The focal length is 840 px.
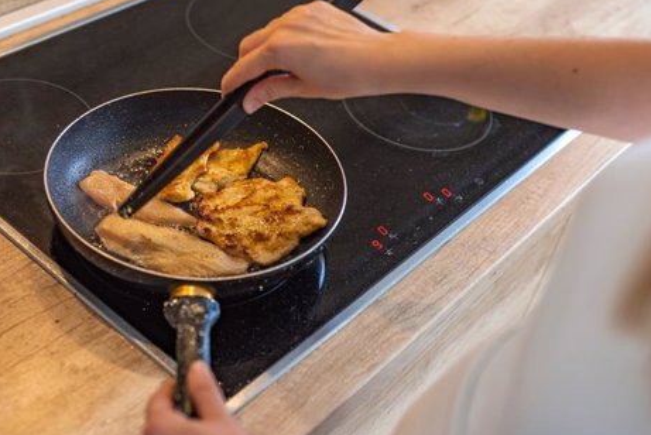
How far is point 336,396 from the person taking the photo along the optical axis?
2.44 ft

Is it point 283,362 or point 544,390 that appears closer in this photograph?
point 544,390

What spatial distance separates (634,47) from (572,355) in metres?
0.41

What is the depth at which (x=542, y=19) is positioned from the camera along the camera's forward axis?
1.37 metres

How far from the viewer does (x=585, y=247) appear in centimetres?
49

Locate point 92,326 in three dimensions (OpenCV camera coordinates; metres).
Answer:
(-0.21, 0.10, 0.76)

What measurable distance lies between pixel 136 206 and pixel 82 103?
24cm

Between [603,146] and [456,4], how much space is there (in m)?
0.38

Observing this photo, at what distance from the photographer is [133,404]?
0.70 m

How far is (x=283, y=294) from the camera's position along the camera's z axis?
83cm

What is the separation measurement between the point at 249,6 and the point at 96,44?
0.83ft

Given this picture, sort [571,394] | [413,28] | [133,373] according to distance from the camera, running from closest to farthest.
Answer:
1. [571,394]
2. [133,373]
3. [413,28]

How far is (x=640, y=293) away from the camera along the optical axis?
1.46ft

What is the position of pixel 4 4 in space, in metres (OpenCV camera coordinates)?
(-0.42, -0.28, 1.09)

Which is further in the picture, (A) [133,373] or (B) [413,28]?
(B) [413,28]

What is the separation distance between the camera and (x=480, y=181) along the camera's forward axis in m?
1.03

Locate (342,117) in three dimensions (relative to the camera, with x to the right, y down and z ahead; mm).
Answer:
(21, -128, 1096)

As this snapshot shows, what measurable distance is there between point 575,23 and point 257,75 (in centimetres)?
75

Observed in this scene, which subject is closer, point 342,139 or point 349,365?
point 349,365

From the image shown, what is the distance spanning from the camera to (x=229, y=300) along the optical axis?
31.3 inches

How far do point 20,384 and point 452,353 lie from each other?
1.75ft

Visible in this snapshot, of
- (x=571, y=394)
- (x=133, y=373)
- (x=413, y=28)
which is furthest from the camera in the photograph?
(x=413, y=28)

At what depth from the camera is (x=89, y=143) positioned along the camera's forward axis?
0.91 meters
